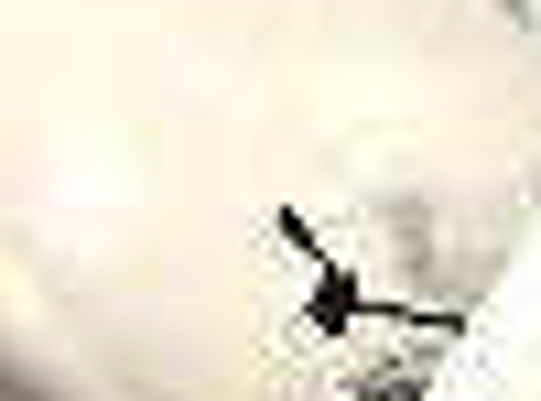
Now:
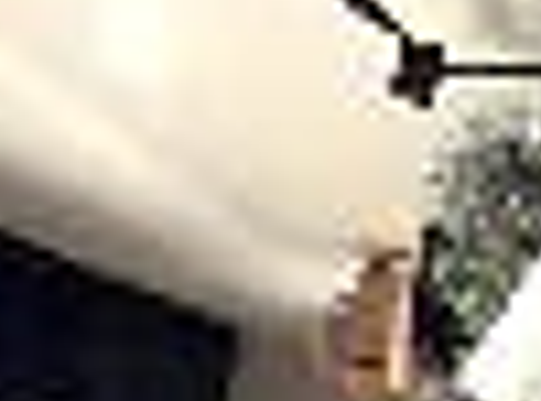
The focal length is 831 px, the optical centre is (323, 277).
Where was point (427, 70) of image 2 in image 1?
[342, 301]
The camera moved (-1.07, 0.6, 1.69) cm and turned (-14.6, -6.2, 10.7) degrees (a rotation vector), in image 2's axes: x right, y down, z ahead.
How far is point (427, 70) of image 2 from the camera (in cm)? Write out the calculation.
Match in image 1: (342, 301)
Lens distortion: small
Without the rotation = (342, 301) rotated by (14.6, 6.2, -10.7) degrees = (418, 74)
Disparity in x = 418 - 427 = -9 px, too small to triangulate
Estimated depth ≈ 128.9 cm
